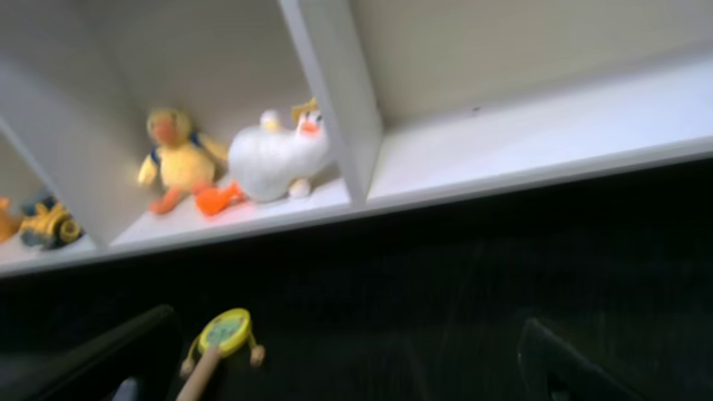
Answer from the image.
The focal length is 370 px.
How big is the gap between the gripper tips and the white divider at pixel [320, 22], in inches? About 10.3 inches.
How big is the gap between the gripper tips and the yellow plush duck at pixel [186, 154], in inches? About 16.3 inches.
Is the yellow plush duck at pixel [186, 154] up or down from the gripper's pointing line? Down.
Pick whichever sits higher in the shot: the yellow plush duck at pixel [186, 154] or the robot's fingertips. The yellow plush duck at pixel [186, 154].
